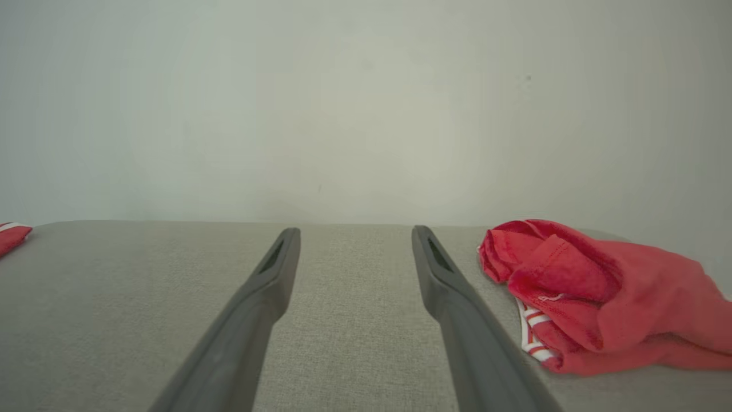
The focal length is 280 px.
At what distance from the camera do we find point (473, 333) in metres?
0.066

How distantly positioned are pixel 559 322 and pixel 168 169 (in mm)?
719

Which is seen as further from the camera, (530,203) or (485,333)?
(530,203)

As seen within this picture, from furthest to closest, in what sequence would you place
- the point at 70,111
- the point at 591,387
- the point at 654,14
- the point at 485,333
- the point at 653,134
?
the point at 70,111, the point at 653,134, the point at 654,14, the point at 591,387, the point at 485,333

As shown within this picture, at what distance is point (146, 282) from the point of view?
0.982ft

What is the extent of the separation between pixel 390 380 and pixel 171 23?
651mm

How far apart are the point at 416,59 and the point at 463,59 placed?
7.8 centimetres

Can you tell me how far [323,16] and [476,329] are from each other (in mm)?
533

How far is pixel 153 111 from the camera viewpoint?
557 millimetres

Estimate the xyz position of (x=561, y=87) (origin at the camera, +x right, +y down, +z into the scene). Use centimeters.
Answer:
(33.4, -20.2, 46.5)

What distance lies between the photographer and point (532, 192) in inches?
21.36

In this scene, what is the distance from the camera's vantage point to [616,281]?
0.211 metres

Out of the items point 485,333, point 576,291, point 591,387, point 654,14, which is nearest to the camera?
point 485,333

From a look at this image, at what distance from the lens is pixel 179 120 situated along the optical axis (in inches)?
21.96

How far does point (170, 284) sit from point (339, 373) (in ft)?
0.708

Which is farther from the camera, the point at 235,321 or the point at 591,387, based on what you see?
the point at 591,387

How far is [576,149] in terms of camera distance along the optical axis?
50.2 cm

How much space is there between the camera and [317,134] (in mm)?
541

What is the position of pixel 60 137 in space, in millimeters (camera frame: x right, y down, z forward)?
(-693, -158, 605)

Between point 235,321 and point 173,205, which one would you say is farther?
point 173,205

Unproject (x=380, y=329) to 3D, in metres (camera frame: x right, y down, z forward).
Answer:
(0.012, 0.102, 0.231)

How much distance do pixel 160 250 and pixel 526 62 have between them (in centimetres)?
62.0

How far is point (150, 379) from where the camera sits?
20.0 cm
